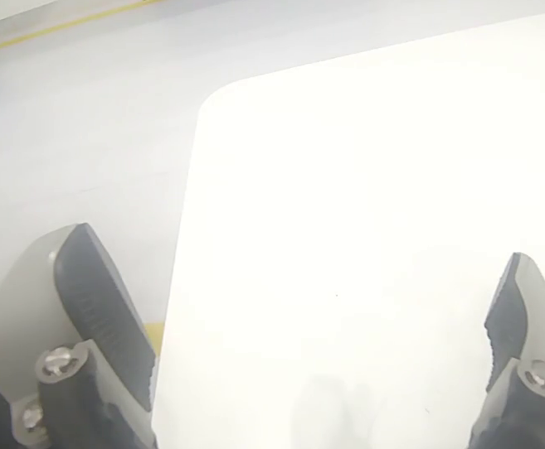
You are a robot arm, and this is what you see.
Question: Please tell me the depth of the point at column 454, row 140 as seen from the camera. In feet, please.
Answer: 1.1

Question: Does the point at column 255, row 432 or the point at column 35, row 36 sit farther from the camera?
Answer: point at column 35, row 36

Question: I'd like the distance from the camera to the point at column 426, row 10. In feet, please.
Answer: 5.4

